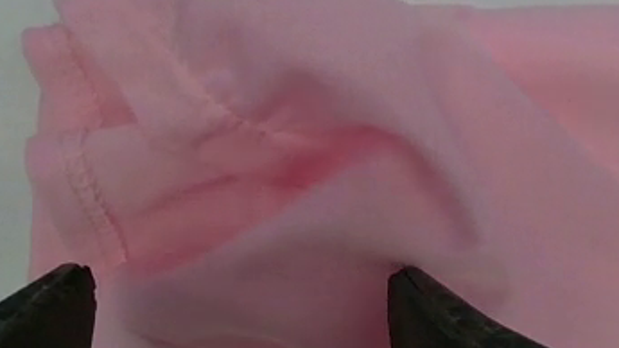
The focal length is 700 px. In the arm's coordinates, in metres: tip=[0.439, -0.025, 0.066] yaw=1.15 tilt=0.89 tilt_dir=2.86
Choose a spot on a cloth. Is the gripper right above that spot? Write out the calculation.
Cloth: at (271, 133)
Going straight down, the gripper lands at: (249, 276)
Error right in the image ≈ 0.005 m
Error up in the image ≈ 0.032 m
Image right, in the arm's axes = (cos(yaw), sin(yaw)) = (cos(1.15), sin(1.15)) = (0.408, 0.913)
Image up, in the arm's axes = (-sin(yaw), cos(yaw)) = (-0.913, 0.408)
Move = error right × image right + error up × image up = 0.005 × (0.408, 0.913) + 0.032 × (-0.913, 0.408) = (-0.027, 0.018) m
Goal = tip + move = (0.439, -0.025) + (-0.027, 0.018) = (0.412, -0.007) m
Length of the move = √((-0.027)² + 0.018²) = 0.032 m
Lined up (within 0.02 m)? 0.032 ≥ 0.02, so no
